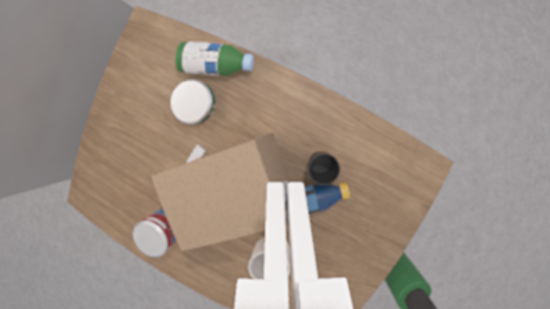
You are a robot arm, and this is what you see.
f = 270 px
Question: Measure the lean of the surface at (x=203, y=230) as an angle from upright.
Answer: 90°.

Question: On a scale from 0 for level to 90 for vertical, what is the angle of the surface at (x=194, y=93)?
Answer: 0°.

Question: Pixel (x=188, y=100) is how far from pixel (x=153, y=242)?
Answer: 0.27 meters.

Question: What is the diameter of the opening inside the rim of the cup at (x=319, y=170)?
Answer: 0.05 meters.

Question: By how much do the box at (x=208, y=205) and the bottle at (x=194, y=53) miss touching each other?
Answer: 0.12 meters.

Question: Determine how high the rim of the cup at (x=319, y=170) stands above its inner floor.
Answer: 0.08 meters.

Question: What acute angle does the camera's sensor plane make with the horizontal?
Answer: 8°.

